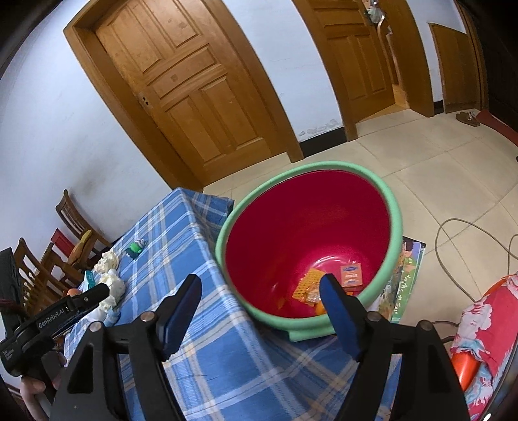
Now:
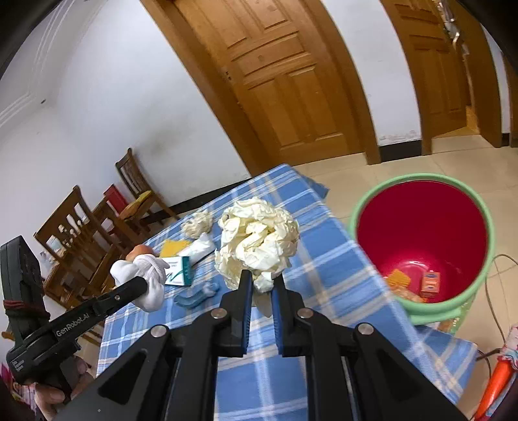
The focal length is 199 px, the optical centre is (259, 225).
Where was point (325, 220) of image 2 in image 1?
[191, 243]
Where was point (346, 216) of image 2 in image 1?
hidden
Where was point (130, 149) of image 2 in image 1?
[66, 191]
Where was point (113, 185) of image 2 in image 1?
[58, 229]
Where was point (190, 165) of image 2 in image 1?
[121, 197]
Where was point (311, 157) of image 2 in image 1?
[235, 167]
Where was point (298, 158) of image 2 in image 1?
[222, 171]
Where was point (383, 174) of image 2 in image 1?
hidden
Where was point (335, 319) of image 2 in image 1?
[190, 342]
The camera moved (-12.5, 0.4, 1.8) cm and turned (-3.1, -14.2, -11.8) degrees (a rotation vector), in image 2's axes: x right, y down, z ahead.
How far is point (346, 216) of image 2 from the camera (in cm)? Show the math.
Same point in image 1: hidden, so can't triangulate
Depth by eye ≈ 100.1 cm
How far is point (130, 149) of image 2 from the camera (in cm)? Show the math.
Same point in image 1: (66, 191)
Lens distortion: too large to triangulate
Depth by eye ≈ 147.3 cm
